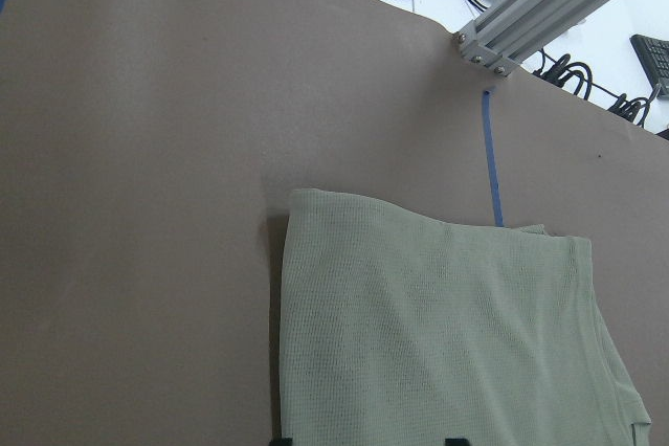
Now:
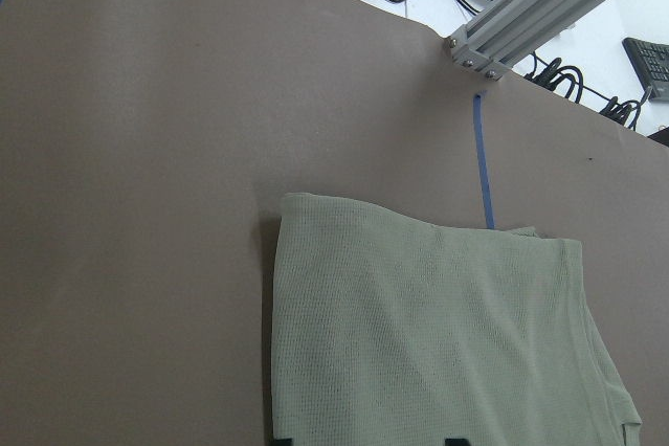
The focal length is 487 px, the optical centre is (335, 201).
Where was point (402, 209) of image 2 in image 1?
[410, 206]
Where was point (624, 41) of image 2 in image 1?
[632, 38]
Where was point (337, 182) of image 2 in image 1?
[345, 178]
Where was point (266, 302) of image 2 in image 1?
[274, 298]
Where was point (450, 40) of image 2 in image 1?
[459, 35]
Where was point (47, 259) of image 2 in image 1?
[54, 254]
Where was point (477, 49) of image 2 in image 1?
[486, 45]
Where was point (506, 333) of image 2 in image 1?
[515, 331]
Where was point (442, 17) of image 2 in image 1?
[449, 12]
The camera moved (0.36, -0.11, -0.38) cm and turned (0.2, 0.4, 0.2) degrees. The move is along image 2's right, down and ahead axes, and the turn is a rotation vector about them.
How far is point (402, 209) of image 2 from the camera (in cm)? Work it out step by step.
In image 1: (410, 206)
Lens distortion: small
Without the rotation = (410, 206) rotated by (-0.2, -0.4, -0.2) degrees = (407, 207)
Parallax in x = 407 - 402 = 5 px, too small to triangulate
Depth by eye ≈ 40.1 cm
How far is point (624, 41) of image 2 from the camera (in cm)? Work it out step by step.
In image 1: (632, 38)
Lens distortion: small
Without the rotation = (632, 38) rotated by (-0.2, -0.4, -0.2) degrees = (626, 40)
Parallax in x = 626 - 624 = 2 px, too small to triangulate
Depth by eye ≈ 104.6 cm
